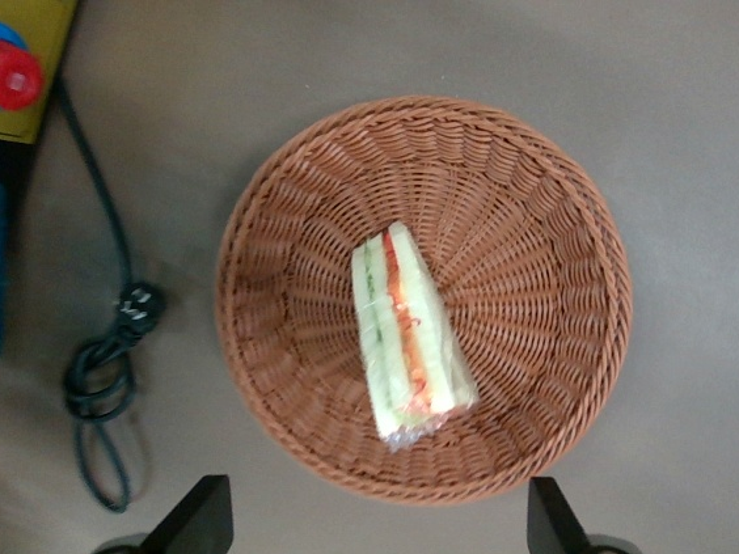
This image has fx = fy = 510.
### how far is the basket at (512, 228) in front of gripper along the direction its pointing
Approximately 9.0 in

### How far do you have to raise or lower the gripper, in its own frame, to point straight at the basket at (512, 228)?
Up by 3.3 in

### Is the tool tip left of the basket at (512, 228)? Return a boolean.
True

